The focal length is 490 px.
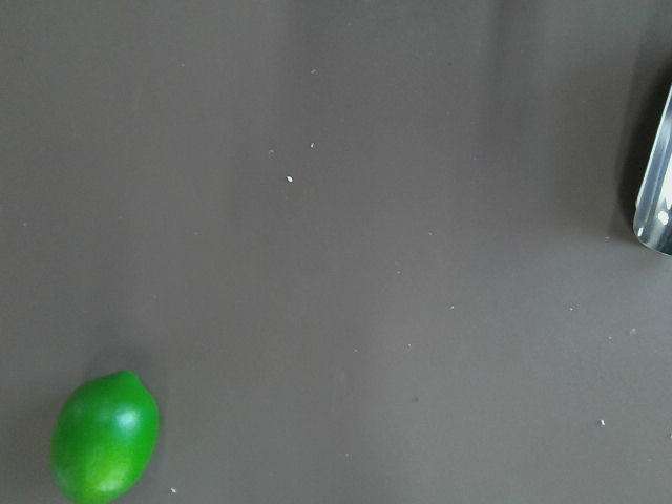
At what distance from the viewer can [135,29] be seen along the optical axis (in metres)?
0.286

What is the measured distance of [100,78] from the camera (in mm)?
288

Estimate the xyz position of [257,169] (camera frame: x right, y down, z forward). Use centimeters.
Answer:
(-4.6, -4.7, 28.4)

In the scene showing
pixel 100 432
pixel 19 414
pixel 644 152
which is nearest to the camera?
pixel 100 432

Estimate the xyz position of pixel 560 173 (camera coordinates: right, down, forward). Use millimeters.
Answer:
(125, -43, 273)

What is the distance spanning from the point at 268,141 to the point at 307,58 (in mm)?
53

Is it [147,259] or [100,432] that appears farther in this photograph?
[147,259]

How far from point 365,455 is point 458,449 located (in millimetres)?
54

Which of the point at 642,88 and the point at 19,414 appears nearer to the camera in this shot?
the point at 642,88

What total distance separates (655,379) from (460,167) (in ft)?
0.534

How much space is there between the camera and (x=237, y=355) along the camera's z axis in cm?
28.7

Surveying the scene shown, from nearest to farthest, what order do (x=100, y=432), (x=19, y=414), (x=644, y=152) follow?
(x=100, y=432), (x=644, y=152), (x=19, y=414)

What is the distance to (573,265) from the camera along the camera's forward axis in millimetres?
274

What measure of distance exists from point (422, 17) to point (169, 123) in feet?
0.520

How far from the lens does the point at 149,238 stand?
289 millimetres

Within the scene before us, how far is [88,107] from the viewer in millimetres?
289

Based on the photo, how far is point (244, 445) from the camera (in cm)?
28.9

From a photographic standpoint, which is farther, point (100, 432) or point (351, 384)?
point (351, 384)

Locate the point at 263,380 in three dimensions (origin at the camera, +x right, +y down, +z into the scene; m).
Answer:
(-0.044, 0.077, 0.287)

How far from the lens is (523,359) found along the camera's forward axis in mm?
277

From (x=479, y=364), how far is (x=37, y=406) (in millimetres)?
267

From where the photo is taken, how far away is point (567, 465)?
10.91 inches

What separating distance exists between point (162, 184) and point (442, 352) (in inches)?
7.53
